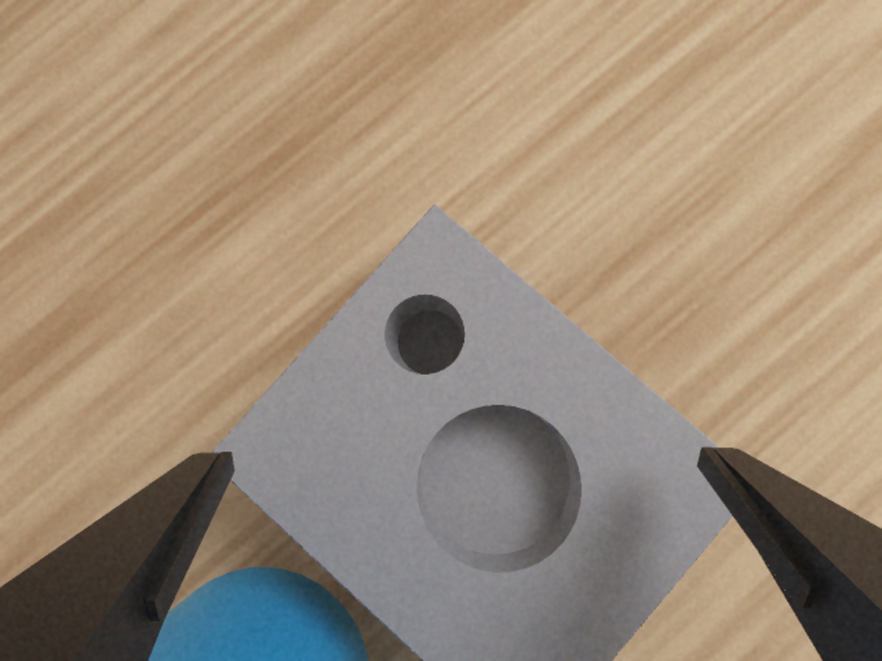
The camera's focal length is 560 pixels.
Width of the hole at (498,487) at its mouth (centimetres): 4.0
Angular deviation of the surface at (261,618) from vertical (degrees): 0
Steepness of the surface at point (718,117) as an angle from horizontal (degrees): 0
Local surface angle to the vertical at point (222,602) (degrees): 0
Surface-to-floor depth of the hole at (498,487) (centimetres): 1.4
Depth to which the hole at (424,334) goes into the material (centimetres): 3.3
